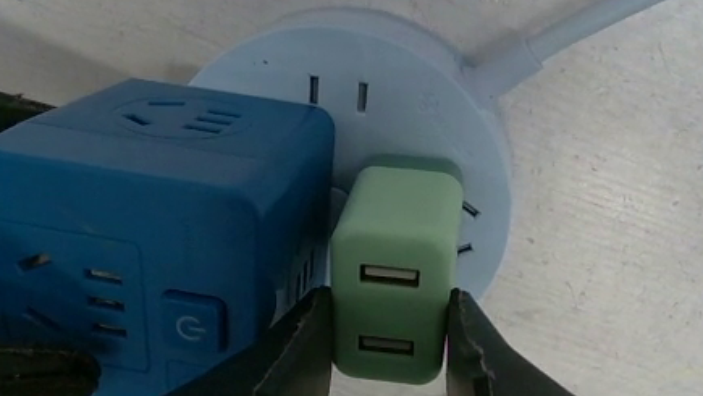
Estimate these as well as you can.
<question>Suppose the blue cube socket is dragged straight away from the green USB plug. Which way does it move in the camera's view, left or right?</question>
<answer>left</answer>
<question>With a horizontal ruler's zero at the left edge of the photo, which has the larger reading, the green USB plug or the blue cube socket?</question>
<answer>the green USB plug</answer>
